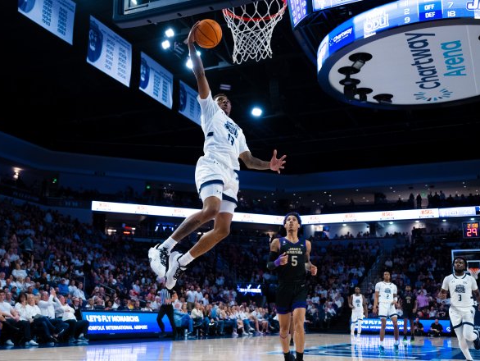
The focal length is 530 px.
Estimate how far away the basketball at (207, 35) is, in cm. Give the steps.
Edges: (207, 18), (207, 48)
True size: about 30.5 cm
Apparent size = 48 - 18 = 30 px
Depth = focal length * true size / apparent size = 530 * 30.5 / 30 = 538.8 cm
